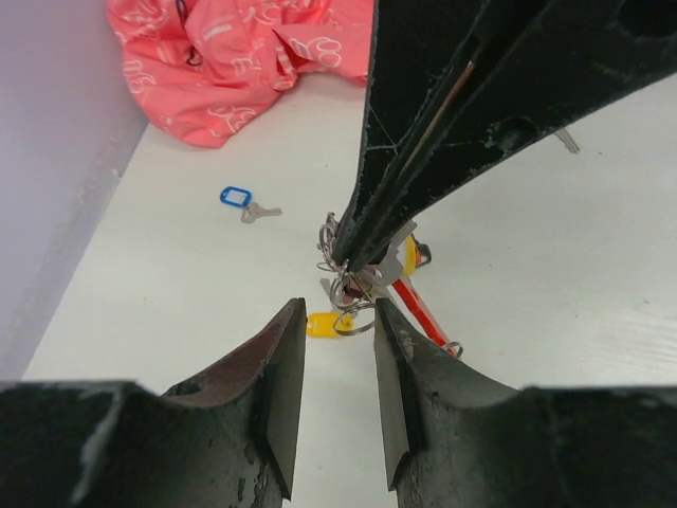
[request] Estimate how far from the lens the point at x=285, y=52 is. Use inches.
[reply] 18.6
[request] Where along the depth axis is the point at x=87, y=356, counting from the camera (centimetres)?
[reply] 48.4
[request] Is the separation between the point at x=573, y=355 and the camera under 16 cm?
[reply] no
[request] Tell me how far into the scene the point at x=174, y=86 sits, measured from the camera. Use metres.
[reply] 0.523
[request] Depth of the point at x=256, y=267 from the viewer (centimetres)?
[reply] 43.3
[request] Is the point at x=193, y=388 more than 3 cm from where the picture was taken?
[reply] yes
